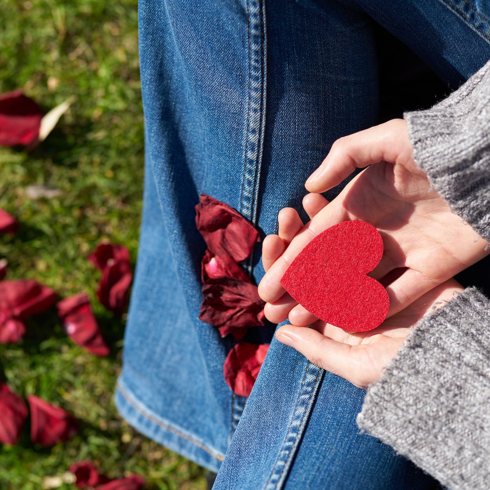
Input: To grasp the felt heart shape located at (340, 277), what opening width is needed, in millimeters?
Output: 68 millimeters
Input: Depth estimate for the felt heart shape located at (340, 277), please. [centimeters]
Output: 45.4 centimeters
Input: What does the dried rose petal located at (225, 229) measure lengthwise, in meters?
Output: 0.050 meters
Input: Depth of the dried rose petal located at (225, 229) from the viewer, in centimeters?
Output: 47.4 centimeters
